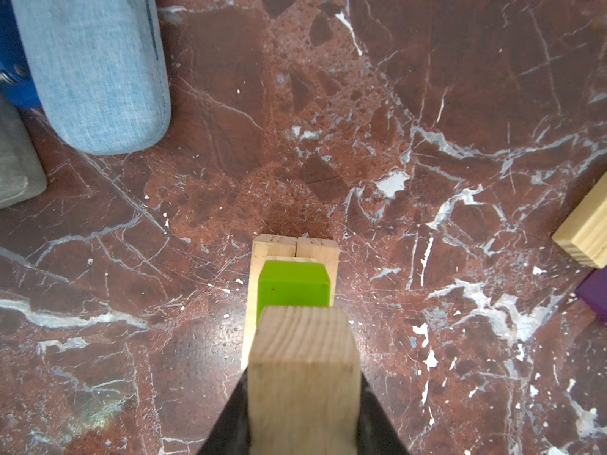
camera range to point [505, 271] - 18.2 centimeters.
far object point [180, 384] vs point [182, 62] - Point [180, 384].
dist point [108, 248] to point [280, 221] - 11.8 centimeters.
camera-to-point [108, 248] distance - 17.2 centimeters.
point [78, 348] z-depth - 18.0 centimeters.
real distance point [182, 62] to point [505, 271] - 25.1 centimeters.
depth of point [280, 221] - 17.3 centimeters.
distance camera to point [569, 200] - 17.7 centimeters.
